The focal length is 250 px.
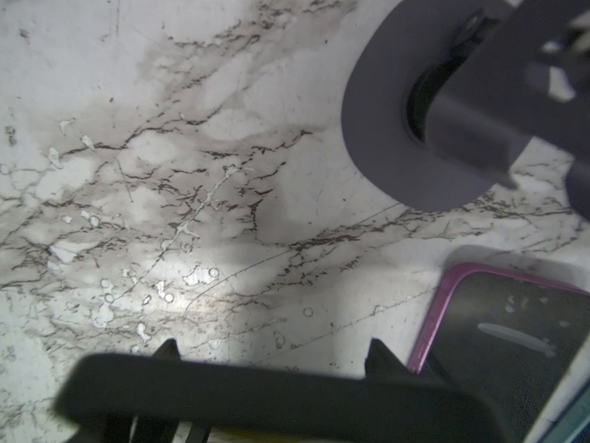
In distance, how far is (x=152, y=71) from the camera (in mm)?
103

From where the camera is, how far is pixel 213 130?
110mm

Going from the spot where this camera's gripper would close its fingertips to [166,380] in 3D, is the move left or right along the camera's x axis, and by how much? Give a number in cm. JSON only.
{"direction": "left", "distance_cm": 2.2}

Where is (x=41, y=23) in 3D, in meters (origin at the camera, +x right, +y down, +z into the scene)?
(-0.109, -0.079, 0.097)

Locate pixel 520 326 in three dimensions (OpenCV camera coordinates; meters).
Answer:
(0.111, 0.048, 0.131)

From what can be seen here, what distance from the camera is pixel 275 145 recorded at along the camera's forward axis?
0.113 metres

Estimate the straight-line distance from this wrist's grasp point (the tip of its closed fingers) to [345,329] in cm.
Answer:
5.2

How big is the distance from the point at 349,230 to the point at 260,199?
0.149 ft

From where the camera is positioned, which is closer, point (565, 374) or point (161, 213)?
point (161, 213)

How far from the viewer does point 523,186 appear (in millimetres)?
124

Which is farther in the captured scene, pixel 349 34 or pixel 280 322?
pixel 280 322

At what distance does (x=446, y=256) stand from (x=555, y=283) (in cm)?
4.9

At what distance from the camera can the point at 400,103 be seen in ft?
0.364

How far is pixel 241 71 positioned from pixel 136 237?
0.090 m

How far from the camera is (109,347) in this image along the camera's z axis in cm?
13.4

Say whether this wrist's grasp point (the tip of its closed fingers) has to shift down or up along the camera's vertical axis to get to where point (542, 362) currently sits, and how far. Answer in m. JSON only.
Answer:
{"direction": "down", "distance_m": 0.018}

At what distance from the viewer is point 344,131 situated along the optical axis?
0.113 m

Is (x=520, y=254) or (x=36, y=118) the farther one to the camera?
(x=520, y=254)

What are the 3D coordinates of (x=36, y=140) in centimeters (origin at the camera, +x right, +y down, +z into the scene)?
(-12.2, -3.5, 10.7)

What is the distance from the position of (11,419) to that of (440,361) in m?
0.254

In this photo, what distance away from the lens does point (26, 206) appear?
114mm

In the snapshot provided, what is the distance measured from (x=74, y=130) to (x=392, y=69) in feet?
0.477

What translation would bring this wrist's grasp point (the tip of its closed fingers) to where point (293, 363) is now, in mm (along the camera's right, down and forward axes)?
(5, 25, 44)

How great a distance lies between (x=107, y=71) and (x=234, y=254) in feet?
0.314

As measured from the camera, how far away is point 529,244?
0.131m
